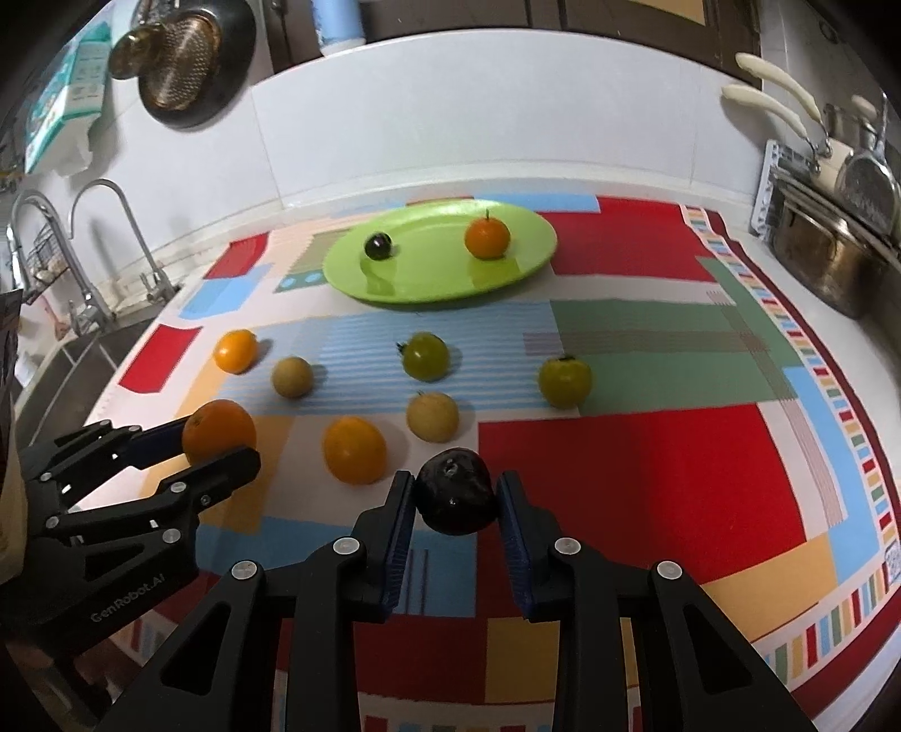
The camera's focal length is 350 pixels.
What's the minimum gripper opening that fits around the yellow-green fruit at (433, 415) (inches)? Round it.
1
Say how far the yellow-green fruit at (433, 415) is from the green plate at (429, 265). Use inches. Round it.
7
Depth reading at the green plate at (429, 265) (inches)? Round it.
12
